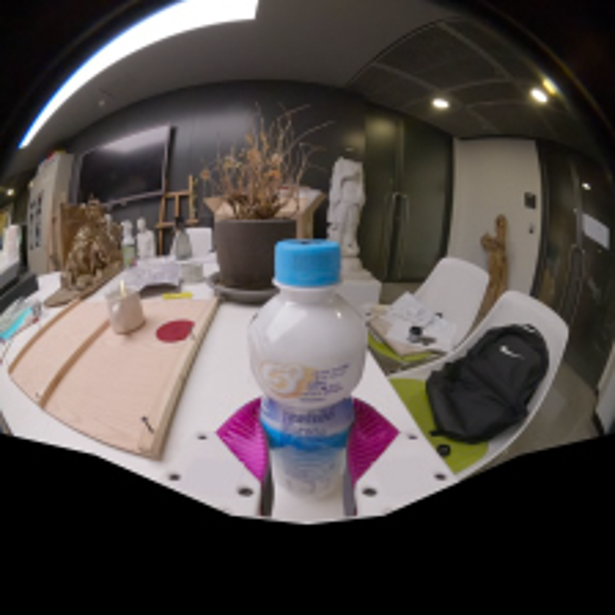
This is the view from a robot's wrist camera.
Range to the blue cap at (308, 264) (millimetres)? 81 mm
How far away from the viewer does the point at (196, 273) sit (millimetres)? 711 mm
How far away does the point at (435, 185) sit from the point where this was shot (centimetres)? 300.4 cm
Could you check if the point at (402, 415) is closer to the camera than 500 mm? Yes
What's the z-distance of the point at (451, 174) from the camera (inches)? 117.5 in
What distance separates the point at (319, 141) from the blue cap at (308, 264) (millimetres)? 2943 mm
